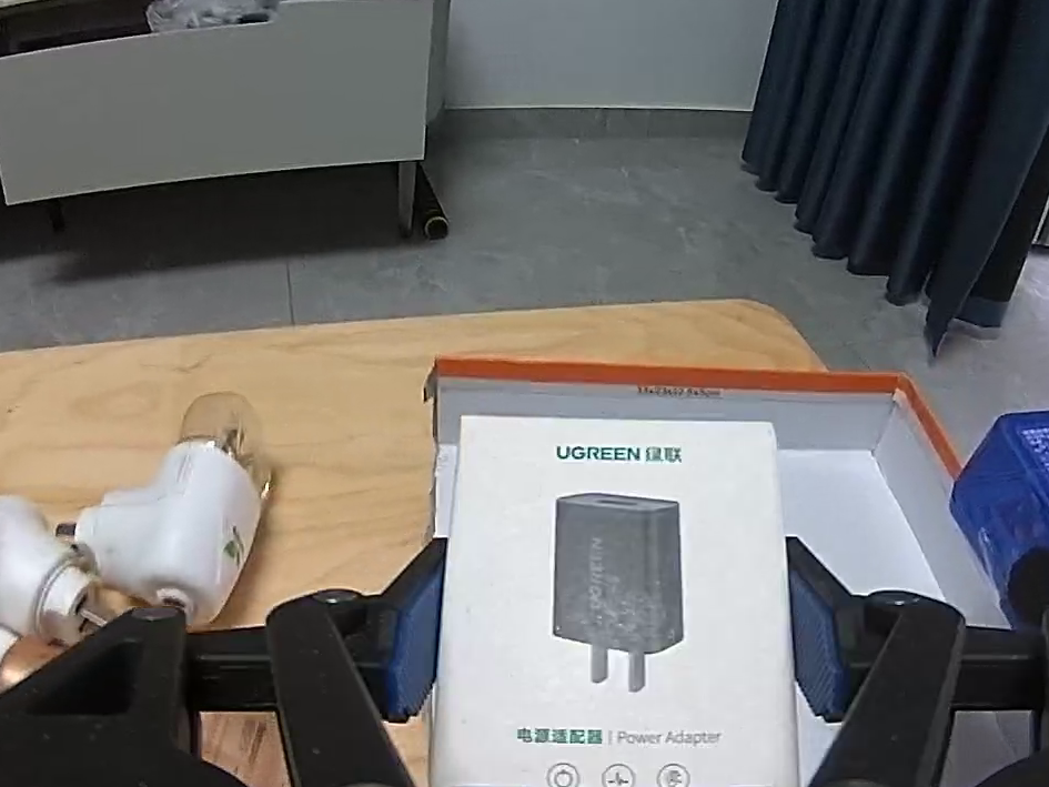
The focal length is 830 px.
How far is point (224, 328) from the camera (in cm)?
103.6
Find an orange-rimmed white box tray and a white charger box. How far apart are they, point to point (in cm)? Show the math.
Orange-rimmed white box tray: pixel (869, 465), depth ≈ 40.5 cm
White charger box: pixel (616, 611), depth ≈ 12.4 cm
Offset in the image plane ≈ 13.0 cm
Depth offset = 40.5 − 12.4 = 28.1 cm
Total distance = √(offset in the image plane² + depth offset²) = √(13.0² + 28.1²) = 31.0 cm
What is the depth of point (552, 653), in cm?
12.0
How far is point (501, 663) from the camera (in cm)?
11.9
